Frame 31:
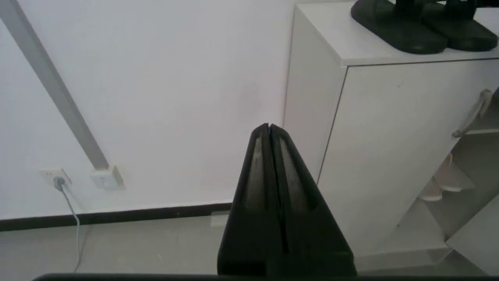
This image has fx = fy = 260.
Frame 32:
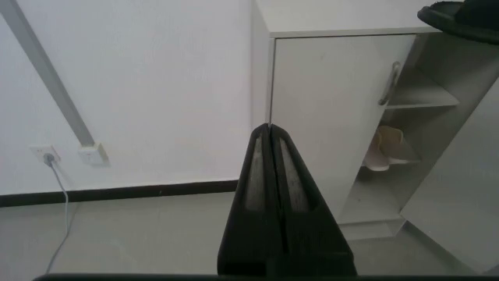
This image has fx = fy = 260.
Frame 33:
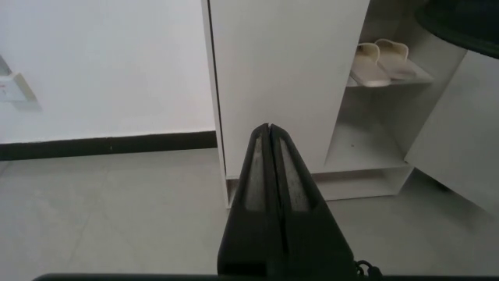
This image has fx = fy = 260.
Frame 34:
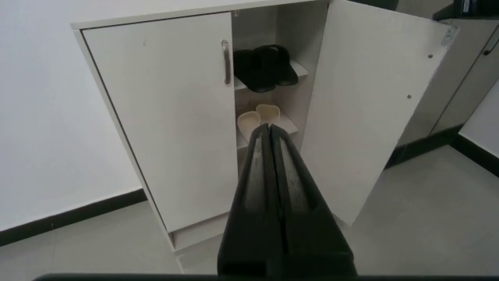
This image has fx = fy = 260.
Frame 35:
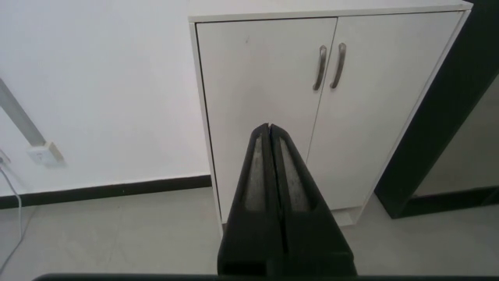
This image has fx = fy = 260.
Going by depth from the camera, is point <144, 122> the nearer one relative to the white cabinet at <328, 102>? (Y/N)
N
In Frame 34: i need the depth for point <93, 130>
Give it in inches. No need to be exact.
The camera is 34 inches from point <93, 130>.
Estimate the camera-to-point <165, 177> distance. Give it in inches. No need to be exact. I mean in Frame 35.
46 inches or so.
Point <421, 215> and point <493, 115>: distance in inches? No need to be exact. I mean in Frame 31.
About 19 inches apart.
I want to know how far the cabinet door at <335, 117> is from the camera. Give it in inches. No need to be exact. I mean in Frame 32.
It's 23 inches away.
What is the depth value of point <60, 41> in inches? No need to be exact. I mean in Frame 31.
24 inches.
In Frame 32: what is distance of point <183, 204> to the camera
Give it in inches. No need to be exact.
47 inches from the camera.
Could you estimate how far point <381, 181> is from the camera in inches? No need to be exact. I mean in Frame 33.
Roughly 34 inches.
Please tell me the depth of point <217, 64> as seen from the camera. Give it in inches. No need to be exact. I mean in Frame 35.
20 inches from the camera.
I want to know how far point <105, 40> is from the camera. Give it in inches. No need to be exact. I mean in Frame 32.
Estimated at 29 inches.
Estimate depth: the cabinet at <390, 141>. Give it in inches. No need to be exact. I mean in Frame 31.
The camera is 19 inches from the cabinet at <390, 141>.
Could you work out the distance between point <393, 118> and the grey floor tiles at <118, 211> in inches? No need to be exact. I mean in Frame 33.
~37 inches
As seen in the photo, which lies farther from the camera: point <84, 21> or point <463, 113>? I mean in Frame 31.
Point <84, 21> is more distant.
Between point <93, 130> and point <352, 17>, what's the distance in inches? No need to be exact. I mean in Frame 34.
I'd say 34 inches.
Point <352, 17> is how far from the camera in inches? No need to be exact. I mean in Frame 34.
It's 23 inches away.
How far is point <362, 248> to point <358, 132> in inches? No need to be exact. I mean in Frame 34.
roughly 22 inches
